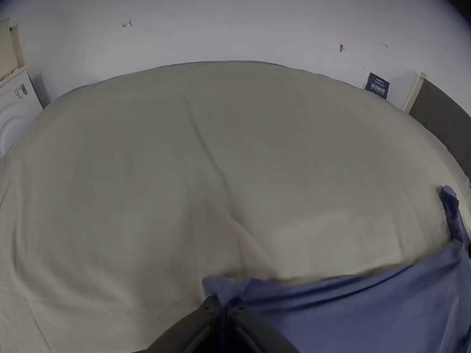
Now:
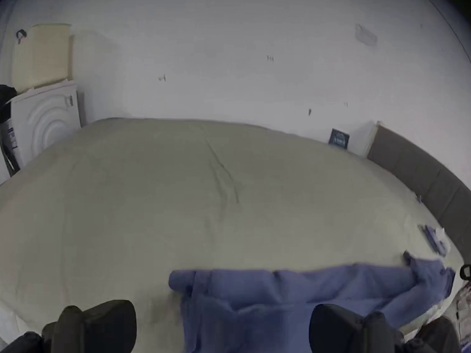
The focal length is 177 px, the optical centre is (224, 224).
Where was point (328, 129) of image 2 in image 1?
[365, 73]
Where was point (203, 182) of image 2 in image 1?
[150, 227]
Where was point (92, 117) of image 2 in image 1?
[55, 93]
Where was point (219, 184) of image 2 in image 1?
[192, 227]
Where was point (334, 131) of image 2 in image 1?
[371, 75]
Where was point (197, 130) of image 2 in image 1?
[176, 78]
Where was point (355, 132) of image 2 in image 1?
[396, 81]
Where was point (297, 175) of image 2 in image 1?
[361, 160]
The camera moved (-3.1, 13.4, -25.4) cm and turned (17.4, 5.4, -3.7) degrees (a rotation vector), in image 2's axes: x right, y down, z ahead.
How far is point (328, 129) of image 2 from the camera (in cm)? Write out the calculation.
Same point in image 1: (365, 73)
Lens distortion: too large to triangulate
Depth by eye ≈ 102.2 cm
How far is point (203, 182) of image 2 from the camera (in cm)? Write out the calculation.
Same point in image 1: (150, 227)
Lens distortion: small
With the camera's turn undone = (150, 227) rotated by (-17.4, -5.4, 3.7) degrees = (123, 278)
Shift in y = 278 − 182 = 96 px
Pixels from centre = 278 − 224 = 54 px
Depth = (focal length × move down − pixels from centre × move ahead) / shift = (177 × 13.4 − 54 × (-25.4)) / 96 = (2371.8 − (-1371.6)) / 96 = 3743.4 / 96 = 39.0 cm
